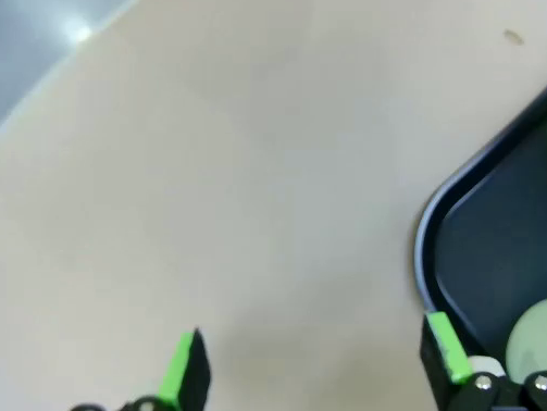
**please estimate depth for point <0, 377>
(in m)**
Depth: 0.285 meters.

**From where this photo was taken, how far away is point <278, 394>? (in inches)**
Maybe 9.3 inches.

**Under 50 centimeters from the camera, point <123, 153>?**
Yes.

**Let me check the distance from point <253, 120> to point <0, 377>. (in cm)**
About 32.8 centimeters apart.

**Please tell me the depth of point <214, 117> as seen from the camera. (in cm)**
The camera is 27.0 centimeters from point <214, 117>.

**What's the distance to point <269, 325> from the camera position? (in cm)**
24.4 centimeters from the camera.

